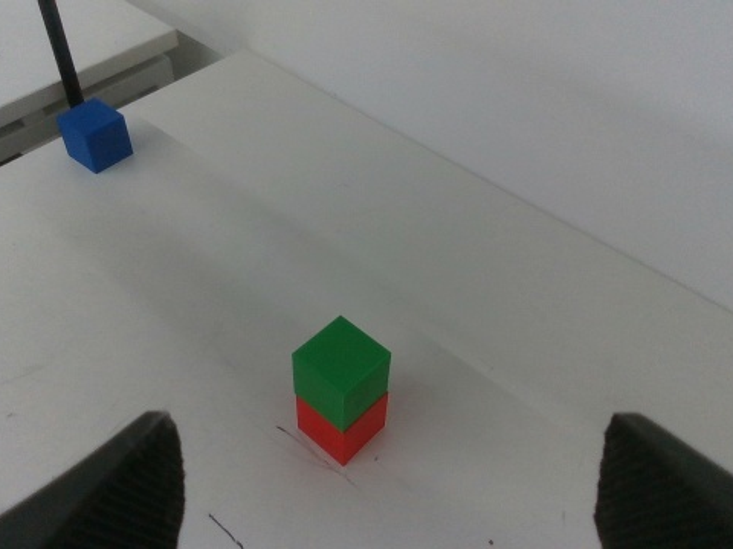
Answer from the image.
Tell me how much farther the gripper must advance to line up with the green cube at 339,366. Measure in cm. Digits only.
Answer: 32.0
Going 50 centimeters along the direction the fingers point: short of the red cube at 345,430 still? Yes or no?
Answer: no
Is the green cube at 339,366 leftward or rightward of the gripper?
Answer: left
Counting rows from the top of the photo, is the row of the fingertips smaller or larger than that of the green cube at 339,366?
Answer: larger
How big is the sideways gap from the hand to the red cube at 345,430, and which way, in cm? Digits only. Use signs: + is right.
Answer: -1.5
